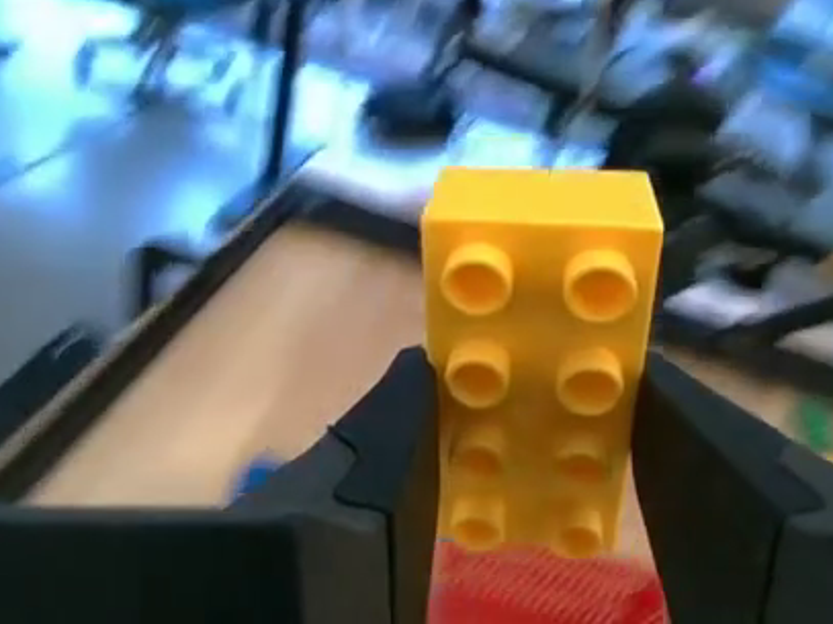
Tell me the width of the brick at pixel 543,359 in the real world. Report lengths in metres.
0.031 metres
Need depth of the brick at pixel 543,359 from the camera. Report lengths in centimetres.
9.6 centimetres
